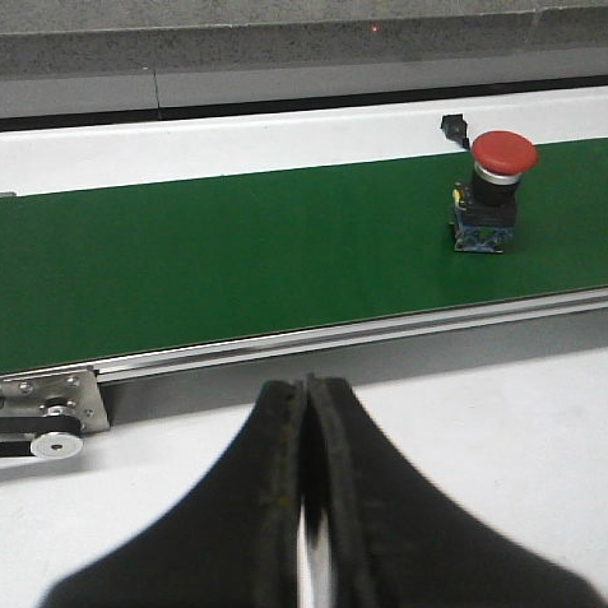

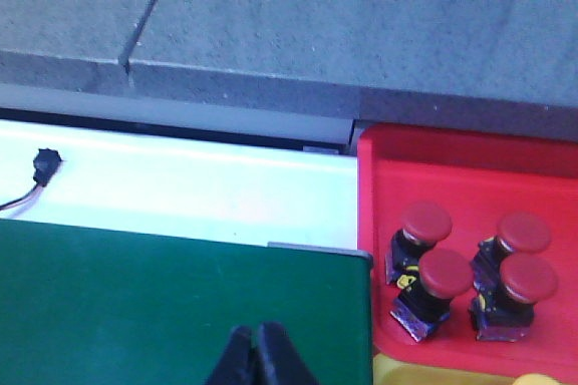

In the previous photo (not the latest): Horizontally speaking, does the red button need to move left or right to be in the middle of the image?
left
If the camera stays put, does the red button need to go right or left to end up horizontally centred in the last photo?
left
